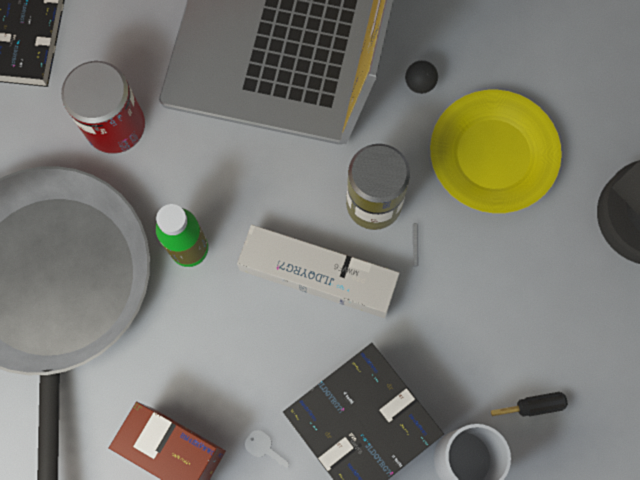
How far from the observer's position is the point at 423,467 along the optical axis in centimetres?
105.6

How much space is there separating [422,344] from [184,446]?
11.63 inches

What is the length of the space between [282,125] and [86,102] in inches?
9.15

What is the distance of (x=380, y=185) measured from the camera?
1009 millimetres

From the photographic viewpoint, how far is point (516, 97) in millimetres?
1145

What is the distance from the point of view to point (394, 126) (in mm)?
1155

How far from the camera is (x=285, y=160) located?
1145 millimetres

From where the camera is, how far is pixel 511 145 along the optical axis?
114.3 cm

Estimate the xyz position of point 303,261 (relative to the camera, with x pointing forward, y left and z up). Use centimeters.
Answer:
(107.5, 1.9, -2.4)

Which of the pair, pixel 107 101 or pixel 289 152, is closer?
pixel 107 101

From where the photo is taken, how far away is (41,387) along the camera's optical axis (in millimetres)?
1036

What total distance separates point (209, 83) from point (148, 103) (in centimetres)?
7.9

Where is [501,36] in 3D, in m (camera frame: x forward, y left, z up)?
(1.182, -0.225, 0.252)

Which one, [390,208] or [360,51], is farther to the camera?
[360,51]

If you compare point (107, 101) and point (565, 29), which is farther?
point (565, 29)

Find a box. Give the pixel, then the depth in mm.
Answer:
(165, 446), 972 mm

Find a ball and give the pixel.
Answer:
[421, 77]

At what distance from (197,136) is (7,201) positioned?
0.235 metres

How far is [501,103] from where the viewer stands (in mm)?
1148
